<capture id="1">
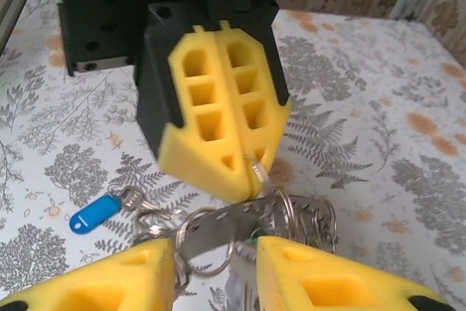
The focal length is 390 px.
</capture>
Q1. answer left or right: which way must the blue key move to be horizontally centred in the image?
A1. right

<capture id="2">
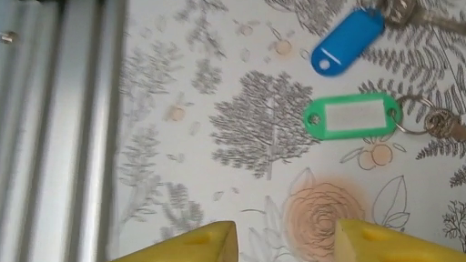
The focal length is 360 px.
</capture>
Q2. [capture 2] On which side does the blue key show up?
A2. right

